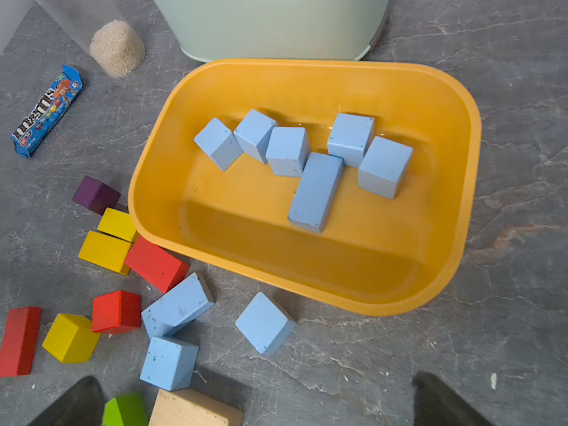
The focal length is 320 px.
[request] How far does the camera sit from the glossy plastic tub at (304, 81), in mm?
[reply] 268
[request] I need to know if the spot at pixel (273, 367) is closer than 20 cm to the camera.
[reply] No.
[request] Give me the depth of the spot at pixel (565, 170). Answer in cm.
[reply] 24.7
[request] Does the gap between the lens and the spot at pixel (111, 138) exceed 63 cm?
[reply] No.
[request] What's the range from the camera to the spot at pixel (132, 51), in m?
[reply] 0.395
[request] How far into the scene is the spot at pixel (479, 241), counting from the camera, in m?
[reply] 0.245
